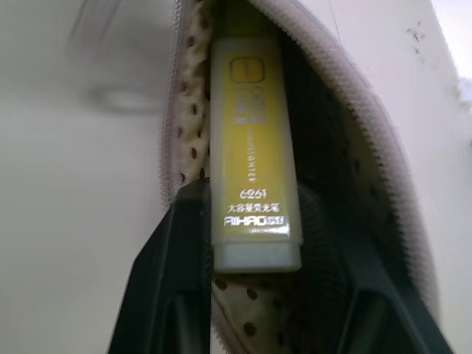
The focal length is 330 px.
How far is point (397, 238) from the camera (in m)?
0.07
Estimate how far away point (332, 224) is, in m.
0.07
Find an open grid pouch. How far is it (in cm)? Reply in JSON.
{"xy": [368, 124], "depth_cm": 6.9}
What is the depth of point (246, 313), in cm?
8.4
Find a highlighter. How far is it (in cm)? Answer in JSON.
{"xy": [254, 149], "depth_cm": 8.6}
